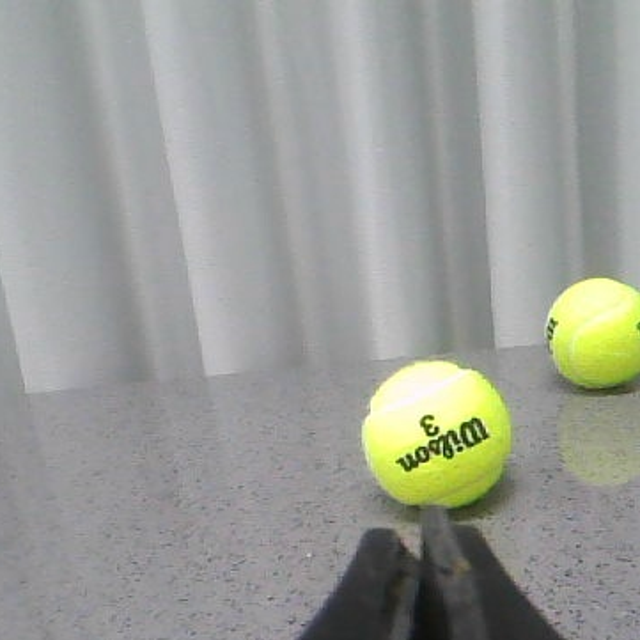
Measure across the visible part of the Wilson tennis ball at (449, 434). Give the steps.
Physical size ≈ 6.7 cm
Opposite edges: (362, 434), (511, 434)
Size in pixels = 511 - 362 = 149 px
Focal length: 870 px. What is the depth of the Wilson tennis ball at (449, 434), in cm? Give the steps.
Distance = focal length · physical size / size in pixels = 870 · 6.7 / 149 = 39.1 cm
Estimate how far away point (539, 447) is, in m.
0.46
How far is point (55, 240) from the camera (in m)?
0.66
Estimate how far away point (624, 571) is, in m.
0.33
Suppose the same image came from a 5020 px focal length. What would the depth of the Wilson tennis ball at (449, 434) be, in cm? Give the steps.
Distance = focal length · physical size / size in pixels = 5020 · 6.7 / 149 = 225.7 cm
